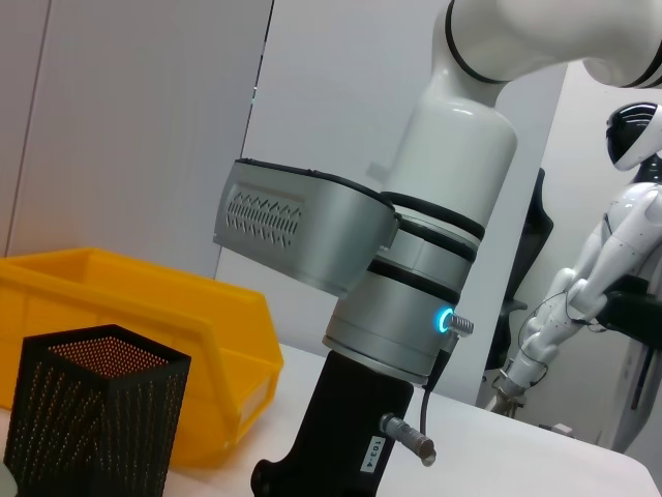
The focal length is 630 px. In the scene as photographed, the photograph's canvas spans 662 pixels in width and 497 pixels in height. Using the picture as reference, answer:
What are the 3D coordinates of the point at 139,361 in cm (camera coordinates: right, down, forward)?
(-12.4, 7.4, 42.4)

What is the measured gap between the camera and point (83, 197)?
603 mm

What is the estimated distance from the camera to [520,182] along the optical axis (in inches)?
32.56

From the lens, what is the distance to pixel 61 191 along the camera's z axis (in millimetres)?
572

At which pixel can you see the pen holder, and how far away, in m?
(93,414), 0.350 m

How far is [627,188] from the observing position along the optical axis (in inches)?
75.81

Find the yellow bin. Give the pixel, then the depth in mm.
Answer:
(134, 311), 469 mm

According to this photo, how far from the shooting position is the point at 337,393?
1.144 ft

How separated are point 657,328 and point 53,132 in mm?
1763

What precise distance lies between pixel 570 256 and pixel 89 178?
2.245 meters

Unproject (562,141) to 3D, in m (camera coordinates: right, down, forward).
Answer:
(0.928, -0.429, 2.479)

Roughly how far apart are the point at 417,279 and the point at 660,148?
1.859 meters

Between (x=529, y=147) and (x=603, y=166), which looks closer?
(x=529, y=147)

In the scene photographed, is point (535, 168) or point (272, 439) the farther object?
point (535, 168)

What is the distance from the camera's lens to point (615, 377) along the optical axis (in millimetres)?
2484

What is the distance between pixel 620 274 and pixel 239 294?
149.7 cm

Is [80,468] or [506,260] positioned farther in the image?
[506,260]

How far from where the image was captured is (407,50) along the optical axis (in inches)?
32.98

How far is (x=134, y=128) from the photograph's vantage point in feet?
2.135
